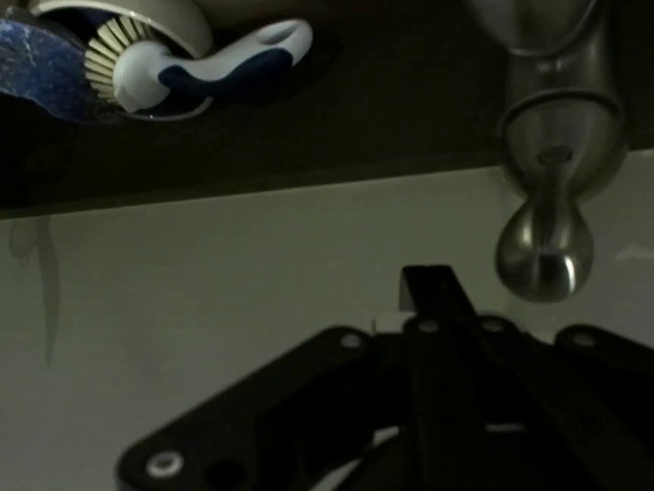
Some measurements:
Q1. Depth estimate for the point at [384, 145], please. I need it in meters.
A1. It's about 0.370 m away.

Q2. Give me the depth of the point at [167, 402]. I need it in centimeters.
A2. 39.6 cm.

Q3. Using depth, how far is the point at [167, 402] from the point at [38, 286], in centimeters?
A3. Roughly 19.4 cm.

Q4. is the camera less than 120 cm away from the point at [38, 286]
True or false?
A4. True

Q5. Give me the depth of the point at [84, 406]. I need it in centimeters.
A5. The point at [84, 406] sits about 42.8 cm away.

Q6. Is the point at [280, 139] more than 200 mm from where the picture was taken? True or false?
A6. True

